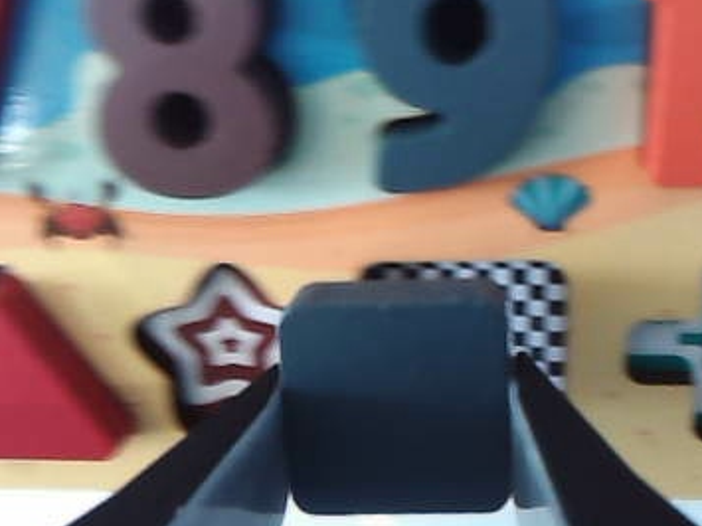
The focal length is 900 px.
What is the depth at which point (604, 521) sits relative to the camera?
7.4 cm

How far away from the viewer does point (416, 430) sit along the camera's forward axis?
4.46 inches

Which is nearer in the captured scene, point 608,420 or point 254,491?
point 254,491

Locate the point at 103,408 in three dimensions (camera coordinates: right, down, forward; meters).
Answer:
(-0.044, 0.026, 0.171)

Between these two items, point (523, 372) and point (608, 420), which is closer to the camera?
point (523, 372)

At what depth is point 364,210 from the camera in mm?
151

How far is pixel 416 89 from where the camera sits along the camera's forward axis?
13.3cm

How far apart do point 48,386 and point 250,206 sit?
49 mm

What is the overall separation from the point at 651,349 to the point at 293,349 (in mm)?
74

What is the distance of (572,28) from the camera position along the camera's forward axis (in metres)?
0.132

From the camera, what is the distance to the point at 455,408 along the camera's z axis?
11.2cm

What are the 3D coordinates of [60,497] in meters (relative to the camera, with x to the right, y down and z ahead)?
(-0.057, 0.046, 0.189)

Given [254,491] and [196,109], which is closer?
[254,491]

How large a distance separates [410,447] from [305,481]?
0.047 feet

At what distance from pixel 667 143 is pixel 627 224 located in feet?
0.059

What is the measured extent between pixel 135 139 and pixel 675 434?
10.5cm

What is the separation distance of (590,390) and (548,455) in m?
0.074

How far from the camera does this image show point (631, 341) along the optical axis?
156 millimetres

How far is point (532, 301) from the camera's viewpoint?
153 mm

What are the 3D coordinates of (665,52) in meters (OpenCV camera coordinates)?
(0.045, -0.030, 0.124)

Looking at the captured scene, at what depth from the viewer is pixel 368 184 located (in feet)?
0.486
